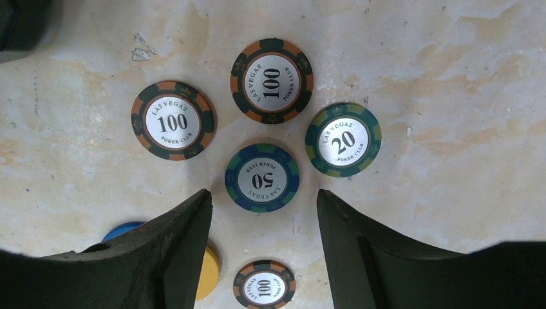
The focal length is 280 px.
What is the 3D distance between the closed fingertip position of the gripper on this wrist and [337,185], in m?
0.041

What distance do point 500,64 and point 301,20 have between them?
103 millimetres

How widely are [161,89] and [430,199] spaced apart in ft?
0.522

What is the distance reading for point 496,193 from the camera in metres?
0.163

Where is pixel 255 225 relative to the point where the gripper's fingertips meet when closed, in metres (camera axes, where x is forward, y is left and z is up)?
(0.013, 0.006, -0.020)

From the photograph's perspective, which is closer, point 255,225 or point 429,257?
point 429,257

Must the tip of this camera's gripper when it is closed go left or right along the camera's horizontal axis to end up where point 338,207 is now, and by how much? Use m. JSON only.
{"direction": "right", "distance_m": 0.031}

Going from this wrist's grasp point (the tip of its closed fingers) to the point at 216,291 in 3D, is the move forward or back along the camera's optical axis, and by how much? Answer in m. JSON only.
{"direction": "forward", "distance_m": 0.029}

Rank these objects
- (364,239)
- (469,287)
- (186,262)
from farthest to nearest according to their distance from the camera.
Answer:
(186,262) → (364,239) → (469,287)

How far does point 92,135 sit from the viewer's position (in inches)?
5.48

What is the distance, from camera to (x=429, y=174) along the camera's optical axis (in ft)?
0.513

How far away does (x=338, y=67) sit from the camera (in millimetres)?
134

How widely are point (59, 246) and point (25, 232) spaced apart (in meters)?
0.019

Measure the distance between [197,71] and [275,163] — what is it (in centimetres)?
6.0

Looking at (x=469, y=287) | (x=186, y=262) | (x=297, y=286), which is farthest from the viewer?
(x=297, y=286)

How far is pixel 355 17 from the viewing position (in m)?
0.127

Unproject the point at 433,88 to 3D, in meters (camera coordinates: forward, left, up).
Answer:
(0.140, -0.081, 0.034)

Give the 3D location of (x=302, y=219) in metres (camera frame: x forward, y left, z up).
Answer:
(0.162, -0.017, -0.037)

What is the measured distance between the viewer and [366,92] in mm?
139

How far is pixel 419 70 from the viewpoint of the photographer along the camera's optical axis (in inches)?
5.36

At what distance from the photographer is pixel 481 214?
0.168 metres

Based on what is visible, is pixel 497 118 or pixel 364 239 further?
pixel 497 118

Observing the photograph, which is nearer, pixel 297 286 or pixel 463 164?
pixel 463 164

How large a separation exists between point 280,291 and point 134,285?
0.436 ft

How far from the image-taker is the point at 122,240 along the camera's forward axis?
0.266ft

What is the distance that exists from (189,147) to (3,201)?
107 millimetres

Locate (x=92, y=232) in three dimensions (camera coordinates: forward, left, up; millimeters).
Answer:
(159, 104, -44)
